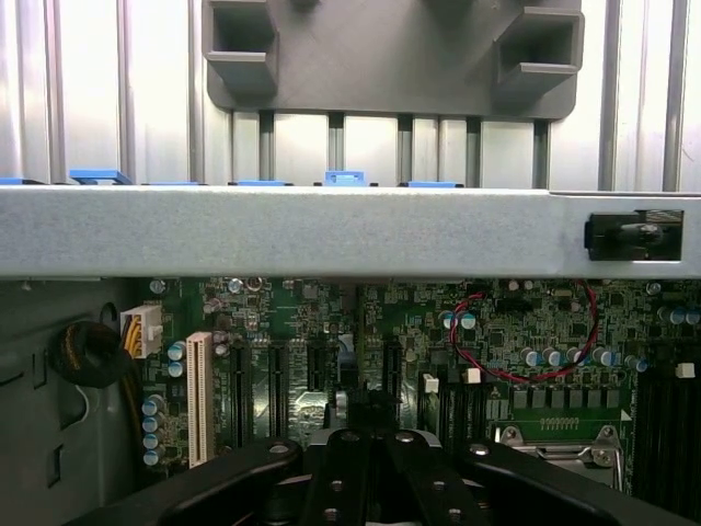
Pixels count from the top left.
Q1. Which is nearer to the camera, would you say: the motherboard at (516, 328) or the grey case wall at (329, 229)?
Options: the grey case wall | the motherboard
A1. the grey case wall

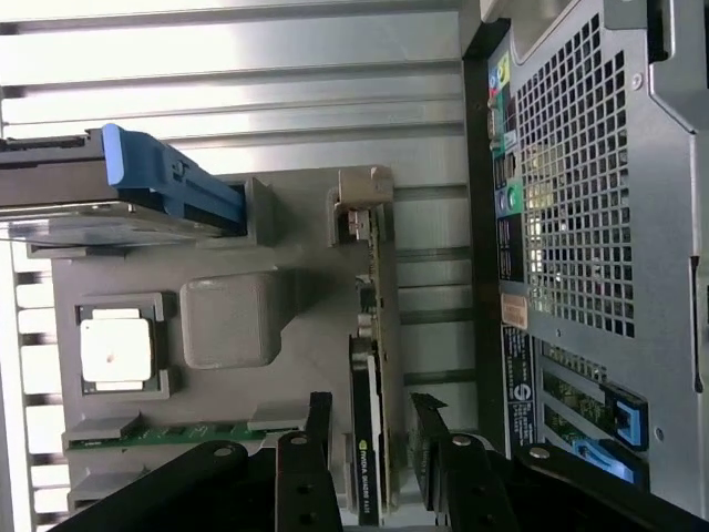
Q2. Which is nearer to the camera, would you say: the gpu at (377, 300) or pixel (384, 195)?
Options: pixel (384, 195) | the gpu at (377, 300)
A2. pixel (384, 195)

